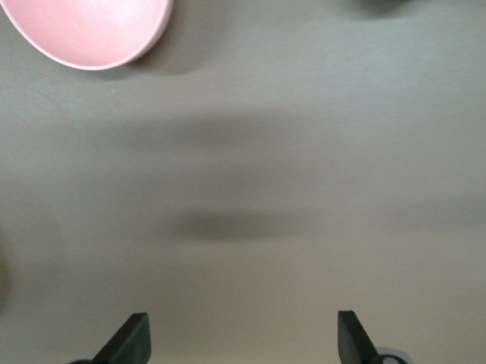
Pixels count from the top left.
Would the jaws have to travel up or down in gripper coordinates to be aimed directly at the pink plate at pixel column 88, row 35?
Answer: up
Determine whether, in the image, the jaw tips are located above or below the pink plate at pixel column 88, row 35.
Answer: below
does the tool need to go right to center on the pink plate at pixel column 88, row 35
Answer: no
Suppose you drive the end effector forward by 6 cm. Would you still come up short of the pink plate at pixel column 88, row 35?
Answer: yes
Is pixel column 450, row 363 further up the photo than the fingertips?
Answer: no
